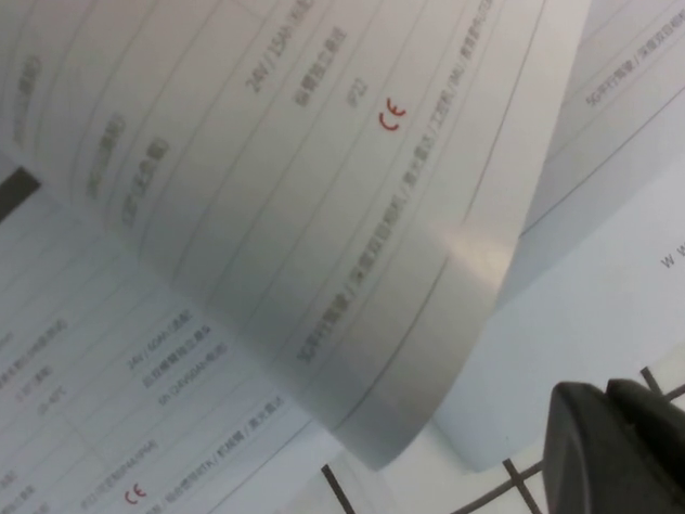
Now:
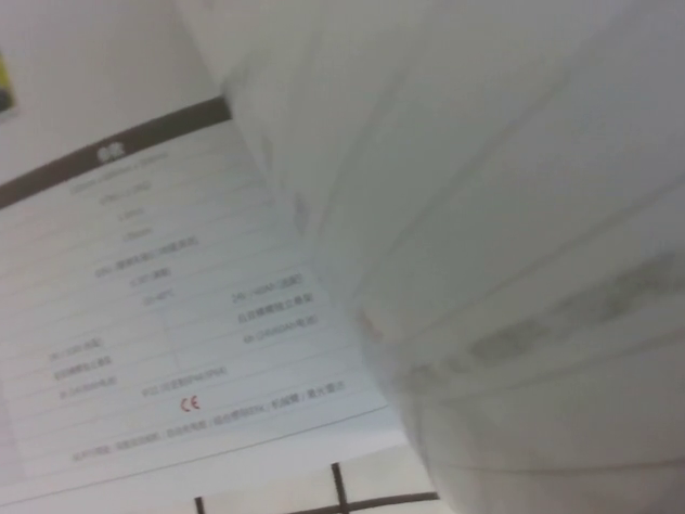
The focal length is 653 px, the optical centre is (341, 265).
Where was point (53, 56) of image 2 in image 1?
out of view
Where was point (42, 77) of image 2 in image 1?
out of view
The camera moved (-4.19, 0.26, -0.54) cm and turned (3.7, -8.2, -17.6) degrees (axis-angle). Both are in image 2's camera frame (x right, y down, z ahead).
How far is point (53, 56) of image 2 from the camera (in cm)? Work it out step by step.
In image 1: out of view, so can't triangulate
Depth by eye ≈ 24.2 cm
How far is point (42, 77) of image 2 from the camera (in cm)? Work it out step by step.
In image 1: out of view, so can't triangulate
Depth by eye ≈ 24.3 cm
